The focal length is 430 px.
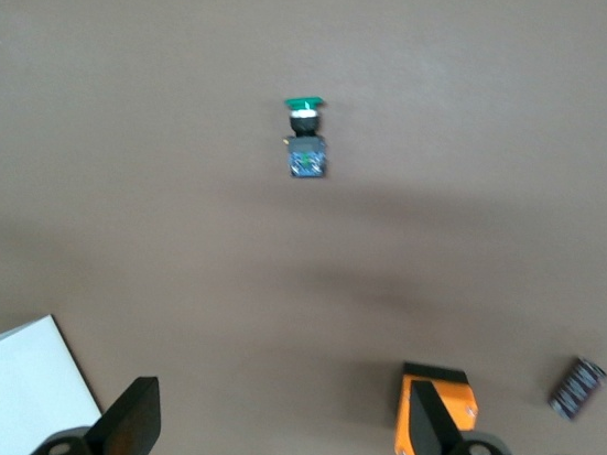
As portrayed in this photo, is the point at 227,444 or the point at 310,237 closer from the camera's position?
the point at 310,237

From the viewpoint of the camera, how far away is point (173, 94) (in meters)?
0.47

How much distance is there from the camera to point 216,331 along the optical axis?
0.53m

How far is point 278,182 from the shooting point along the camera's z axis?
47.2 cm

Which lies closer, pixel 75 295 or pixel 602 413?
pixel 602 413

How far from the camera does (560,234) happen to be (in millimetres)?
425

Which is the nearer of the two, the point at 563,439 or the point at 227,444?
the point at 563,439

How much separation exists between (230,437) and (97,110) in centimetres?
43.8

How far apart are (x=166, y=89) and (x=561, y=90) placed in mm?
404

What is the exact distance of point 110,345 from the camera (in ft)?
1.84

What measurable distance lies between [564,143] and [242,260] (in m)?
0.36

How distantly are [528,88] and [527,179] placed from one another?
0.09 metres

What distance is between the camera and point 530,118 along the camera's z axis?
40.8 cm

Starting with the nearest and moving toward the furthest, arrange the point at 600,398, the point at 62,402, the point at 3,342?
the point at 600,398, the point at 3,342, the point at 62,402

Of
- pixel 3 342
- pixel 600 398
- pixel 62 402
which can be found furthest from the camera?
pixel 62 402

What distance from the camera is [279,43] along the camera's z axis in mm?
441

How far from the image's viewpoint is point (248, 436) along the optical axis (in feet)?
1.81

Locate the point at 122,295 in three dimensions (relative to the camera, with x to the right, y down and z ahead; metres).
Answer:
(-0.228, 0.086, 0.541)

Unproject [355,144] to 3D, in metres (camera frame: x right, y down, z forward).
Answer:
(0.055, -0.086, 0.447)

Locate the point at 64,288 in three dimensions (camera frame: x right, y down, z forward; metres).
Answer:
(-0.309, 0.079, 0.556)

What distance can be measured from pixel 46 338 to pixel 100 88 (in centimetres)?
32.1

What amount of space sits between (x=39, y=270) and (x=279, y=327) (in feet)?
1.06

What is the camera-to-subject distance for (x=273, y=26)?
1.438ft
